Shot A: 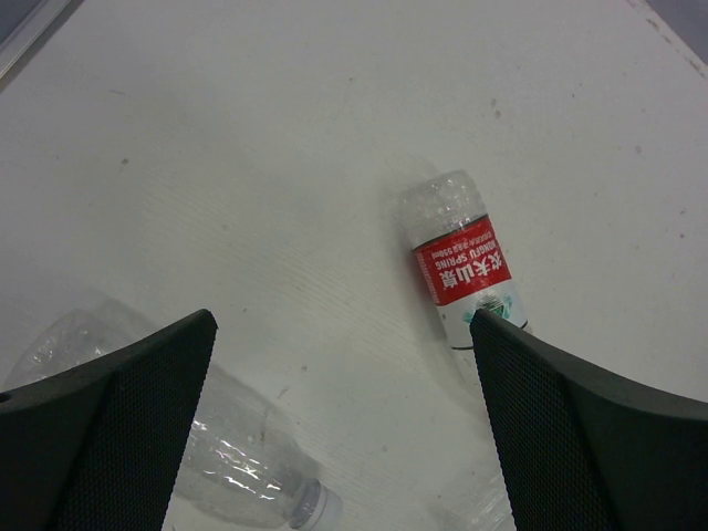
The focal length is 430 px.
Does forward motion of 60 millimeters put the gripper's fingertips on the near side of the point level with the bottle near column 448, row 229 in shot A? Yes
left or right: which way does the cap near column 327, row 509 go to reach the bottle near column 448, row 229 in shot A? right
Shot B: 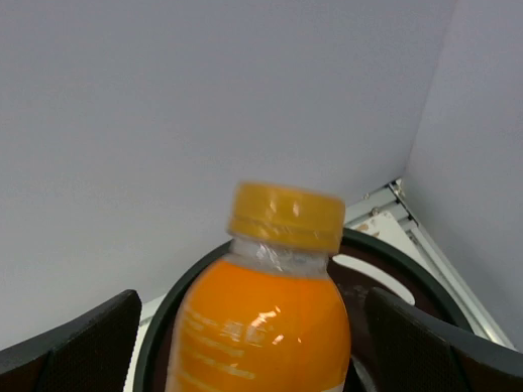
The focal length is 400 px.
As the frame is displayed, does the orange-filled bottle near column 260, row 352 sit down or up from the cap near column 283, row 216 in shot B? down
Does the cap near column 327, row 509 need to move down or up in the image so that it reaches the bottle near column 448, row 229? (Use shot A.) up
